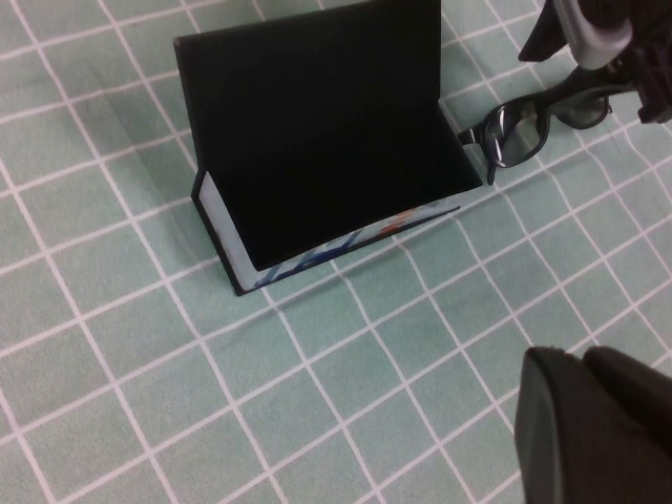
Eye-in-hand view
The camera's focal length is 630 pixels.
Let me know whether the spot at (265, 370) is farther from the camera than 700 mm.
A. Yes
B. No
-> B. No
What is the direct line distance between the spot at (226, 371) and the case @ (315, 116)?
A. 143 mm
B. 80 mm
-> A. 143 mm
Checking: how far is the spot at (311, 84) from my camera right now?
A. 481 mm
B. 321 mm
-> B. 321 mm
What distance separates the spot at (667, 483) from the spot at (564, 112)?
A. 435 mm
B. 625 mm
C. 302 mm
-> A. 435 mm
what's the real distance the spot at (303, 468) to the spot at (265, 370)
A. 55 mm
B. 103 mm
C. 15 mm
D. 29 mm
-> A. 55 mm
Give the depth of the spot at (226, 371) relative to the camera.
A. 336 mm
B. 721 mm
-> A. 336 mm
